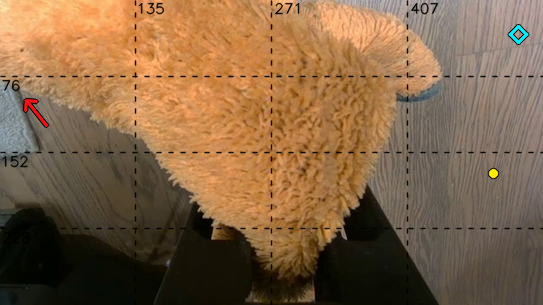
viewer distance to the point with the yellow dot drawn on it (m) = 0.54
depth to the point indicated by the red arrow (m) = 0.44
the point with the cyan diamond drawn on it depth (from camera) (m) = 0.46
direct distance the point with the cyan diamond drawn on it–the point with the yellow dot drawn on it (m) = 0.19
